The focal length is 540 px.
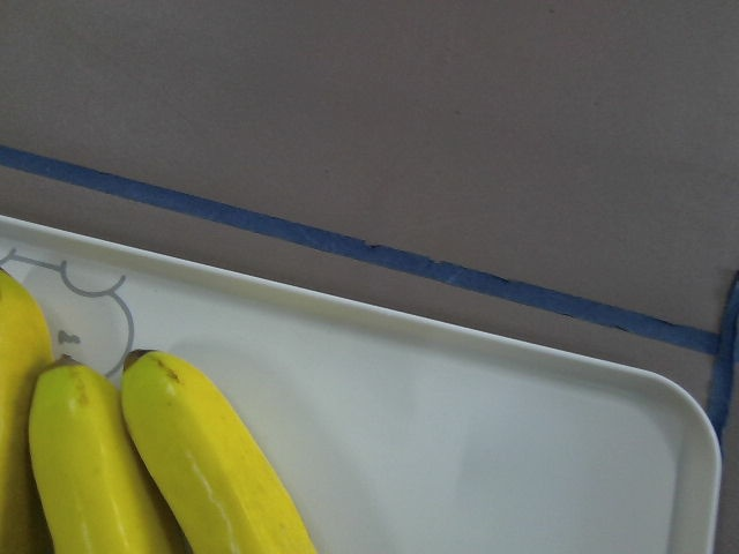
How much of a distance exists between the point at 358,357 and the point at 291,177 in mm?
92

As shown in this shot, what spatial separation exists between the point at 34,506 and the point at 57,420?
0.114 feet

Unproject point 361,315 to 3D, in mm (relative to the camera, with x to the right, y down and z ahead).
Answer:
(-4, 16, 234)

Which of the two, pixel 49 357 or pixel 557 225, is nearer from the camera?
pixel 49 357

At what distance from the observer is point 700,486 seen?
0.705ft

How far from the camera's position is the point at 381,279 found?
24.4cm

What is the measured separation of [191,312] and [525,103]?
0.620 feet

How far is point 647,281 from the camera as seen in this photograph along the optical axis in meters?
0.242

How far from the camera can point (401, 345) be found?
0.235 metres

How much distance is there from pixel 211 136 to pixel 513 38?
0.161 m

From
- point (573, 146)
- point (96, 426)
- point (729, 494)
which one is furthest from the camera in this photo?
point (573, 146)

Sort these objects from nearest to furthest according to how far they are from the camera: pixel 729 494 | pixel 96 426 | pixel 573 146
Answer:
pixel 96 426, pixel 729 494, pixel 573 146

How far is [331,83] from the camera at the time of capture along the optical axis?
0.270 m

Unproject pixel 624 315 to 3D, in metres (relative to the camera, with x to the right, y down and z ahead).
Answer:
(0.113, 0.016, 0.239)

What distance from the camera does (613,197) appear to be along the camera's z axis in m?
0.253

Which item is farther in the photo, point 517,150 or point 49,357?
point 517,150

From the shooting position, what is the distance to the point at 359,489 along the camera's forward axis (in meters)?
0.220

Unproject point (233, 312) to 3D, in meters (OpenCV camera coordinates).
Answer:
(-0.061, 0.014, 0.240)

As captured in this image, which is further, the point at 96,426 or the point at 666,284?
the point at 666,284

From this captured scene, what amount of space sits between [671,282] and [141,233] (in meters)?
0.244

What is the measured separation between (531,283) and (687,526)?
115mm

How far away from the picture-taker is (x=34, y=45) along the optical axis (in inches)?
10.98

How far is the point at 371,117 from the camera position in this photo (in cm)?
26.5
